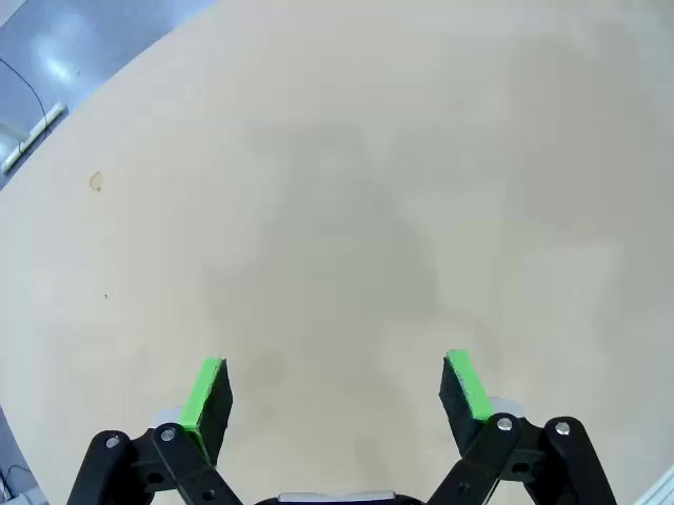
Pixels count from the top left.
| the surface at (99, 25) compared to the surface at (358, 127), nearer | The surface at (358, 127). |
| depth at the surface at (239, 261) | 0.265 metres. |
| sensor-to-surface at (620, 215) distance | 0.236 metres. |
